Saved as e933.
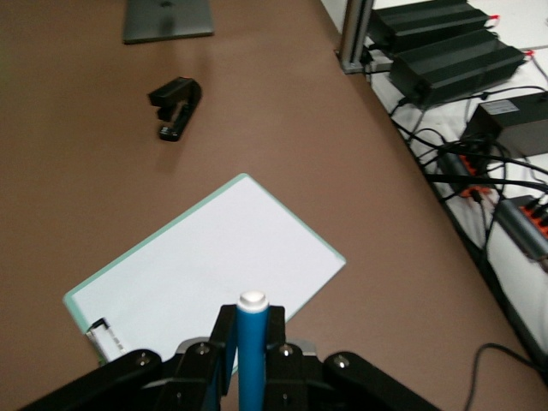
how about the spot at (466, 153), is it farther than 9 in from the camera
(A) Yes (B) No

(A)

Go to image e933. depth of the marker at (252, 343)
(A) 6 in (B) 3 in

(A)

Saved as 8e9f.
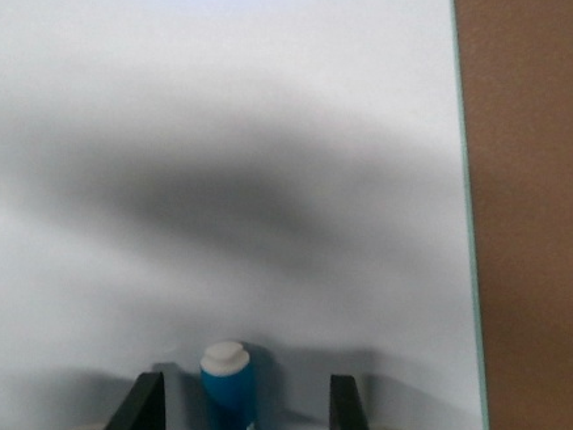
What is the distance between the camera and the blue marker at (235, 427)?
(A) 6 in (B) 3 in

(A)

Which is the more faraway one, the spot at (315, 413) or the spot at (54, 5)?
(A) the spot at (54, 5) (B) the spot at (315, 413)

(B)

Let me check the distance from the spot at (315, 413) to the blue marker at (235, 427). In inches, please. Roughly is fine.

1 in

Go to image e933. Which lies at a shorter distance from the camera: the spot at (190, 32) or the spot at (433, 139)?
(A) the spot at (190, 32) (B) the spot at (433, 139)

(B)

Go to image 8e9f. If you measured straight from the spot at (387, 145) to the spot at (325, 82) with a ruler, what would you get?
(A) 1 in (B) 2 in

(A)

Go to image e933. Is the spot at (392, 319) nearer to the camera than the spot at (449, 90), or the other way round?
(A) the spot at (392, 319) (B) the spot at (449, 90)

(A)

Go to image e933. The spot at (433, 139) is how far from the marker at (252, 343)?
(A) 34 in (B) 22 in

(B)

